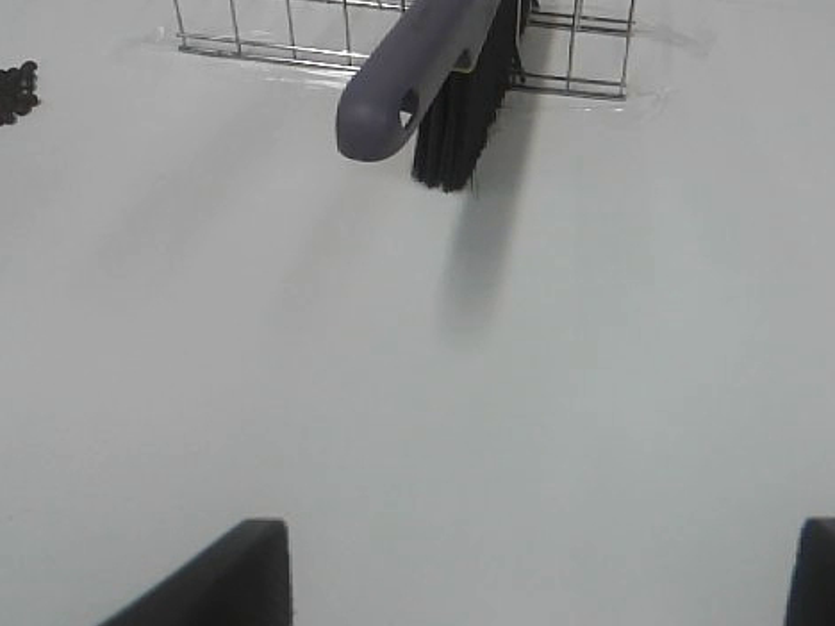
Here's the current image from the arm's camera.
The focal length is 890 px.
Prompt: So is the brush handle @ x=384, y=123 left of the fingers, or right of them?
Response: left

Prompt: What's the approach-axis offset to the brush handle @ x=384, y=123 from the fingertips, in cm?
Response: 15.0 cm

